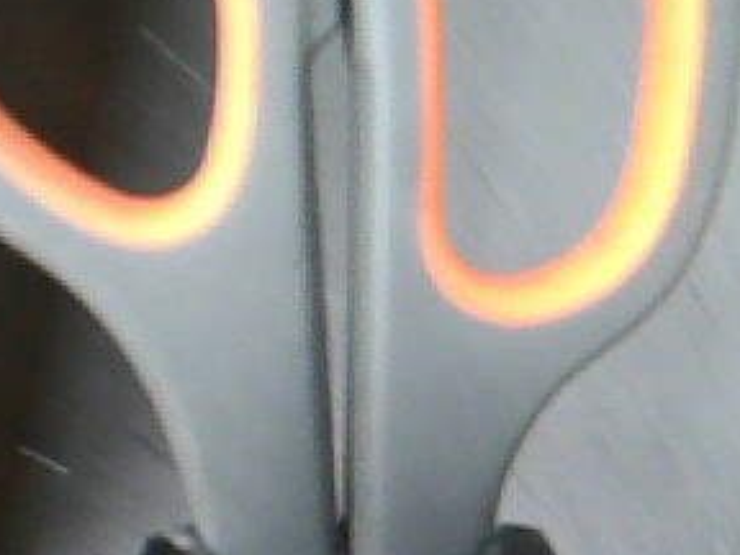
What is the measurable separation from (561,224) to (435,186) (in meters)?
0.286

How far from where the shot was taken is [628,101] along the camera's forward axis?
16.21 inches

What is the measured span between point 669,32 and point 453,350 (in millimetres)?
34

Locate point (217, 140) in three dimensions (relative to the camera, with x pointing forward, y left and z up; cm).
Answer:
(10.9, 1.3, 1.2)

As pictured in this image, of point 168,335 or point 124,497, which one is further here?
point 124,497

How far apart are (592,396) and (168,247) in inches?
10.68

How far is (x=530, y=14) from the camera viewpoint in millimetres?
429

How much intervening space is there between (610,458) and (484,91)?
0.430ft

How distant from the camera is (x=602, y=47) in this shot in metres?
0.422

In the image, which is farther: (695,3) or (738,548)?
(738,548)

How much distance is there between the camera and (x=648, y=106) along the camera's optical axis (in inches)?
4.60

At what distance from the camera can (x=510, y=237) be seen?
1.278 feet

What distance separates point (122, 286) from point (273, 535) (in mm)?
26

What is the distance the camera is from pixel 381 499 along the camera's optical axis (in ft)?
0.364

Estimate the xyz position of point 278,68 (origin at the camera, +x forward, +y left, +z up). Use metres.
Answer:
(0.104, 0.008, 0.017)

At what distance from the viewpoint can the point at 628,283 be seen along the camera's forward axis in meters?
0.117

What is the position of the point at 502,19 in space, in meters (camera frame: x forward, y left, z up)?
(0.428, -0.045, 0.087)

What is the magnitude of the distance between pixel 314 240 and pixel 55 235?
0.023 m

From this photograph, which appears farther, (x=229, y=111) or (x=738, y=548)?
(x=738, y=548)

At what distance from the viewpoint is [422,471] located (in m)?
0.111

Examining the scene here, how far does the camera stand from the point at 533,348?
4.55 inches
